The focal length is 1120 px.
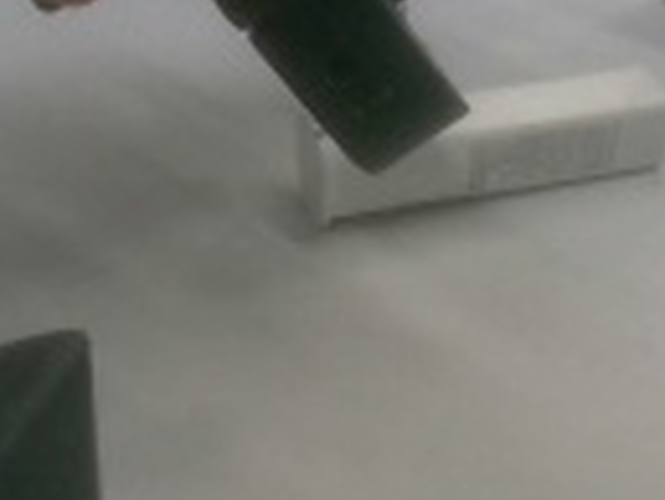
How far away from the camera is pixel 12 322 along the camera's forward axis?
0.798ft

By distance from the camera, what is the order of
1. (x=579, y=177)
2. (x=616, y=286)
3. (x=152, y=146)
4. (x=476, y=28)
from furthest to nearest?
1. (x=476, y=28)
2. (x=152, y=146)
3. (x=579, y=177)
4. (x=616, y=286)

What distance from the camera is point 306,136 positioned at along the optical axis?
0.258 m

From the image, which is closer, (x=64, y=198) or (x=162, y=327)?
(x=162, y=327)

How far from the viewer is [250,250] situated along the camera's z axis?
10.23 inches

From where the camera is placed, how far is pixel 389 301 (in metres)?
0.243

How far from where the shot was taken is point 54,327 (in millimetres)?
242

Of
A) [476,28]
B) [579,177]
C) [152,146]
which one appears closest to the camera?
[579,177]

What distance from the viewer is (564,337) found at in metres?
0.232

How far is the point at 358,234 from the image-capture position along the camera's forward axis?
26.3cm

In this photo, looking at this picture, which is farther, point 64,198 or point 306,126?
point 64,198

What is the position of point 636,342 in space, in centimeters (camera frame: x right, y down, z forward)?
(6.3, 1.9, 23.0)

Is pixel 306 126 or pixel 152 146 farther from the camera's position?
pixel 152 146

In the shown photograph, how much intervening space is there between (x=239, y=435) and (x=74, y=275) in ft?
0.215

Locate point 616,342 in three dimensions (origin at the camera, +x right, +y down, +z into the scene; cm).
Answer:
(5.9, 1.9, 23.0)

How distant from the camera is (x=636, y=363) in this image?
0.738 feet

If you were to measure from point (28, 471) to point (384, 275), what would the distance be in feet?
0.562

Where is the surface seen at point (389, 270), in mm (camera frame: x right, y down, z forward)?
(13, 5, 252)

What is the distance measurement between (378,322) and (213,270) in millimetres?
41

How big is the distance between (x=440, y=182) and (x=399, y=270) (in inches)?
0.96

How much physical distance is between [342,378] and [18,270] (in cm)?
8.3

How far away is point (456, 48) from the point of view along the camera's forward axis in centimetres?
33.6

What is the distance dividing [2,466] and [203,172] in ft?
0.695
